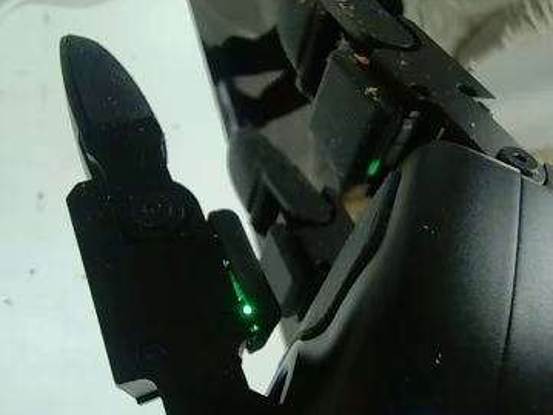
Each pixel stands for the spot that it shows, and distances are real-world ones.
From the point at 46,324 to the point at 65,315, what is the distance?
1.4 centimetres

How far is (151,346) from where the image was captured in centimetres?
7.2

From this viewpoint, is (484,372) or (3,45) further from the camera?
(3,45)

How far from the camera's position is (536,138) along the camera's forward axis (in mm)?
3202

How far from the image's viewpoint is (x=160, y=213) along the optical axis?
0.08 m

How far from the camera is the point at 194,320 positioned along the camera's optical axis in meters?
0.07

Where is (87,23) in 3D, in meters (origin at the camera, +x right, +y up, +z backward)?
(-0.133, 0.128, -0.338)

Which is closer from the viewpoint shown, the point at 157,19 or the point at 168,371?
the point at 168,371

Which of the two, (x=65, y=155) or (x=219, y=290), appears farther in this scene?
(x=65, y=155)

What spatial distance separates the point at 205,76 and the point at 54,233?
0.794 feet

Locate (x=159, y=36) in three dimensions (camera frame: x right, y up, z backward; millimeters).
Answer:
(-101, 146, -413)

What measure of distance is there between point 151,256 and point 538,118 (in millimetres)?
3661

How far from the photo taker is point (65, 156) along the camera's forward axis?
0.30 m

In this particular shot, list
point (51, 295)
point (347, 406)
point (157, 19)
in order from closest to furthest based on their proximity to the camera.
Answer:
point (347, 406) → point (51, 295) → point (157, 19)

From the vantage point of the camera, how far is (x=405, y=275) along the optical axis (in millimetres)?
64

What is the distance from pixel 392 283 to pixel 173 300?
35 mm

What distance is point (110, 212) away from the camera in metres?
0.08

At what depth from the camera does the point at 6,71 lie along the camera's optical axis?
0.899ft

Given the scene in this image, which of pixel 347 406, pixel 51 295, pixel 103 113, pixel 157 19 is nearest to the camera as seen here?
pixel 347 406

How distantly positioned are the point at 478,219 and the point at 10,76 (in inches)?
11.31

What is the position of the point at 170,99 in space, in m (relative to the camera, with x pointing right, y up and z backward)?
(-0.092, 0.093, -0.411)

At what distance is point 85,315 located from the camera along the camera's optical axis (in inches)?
11.63

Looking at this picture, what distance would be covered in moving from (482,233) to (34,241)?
266 mm
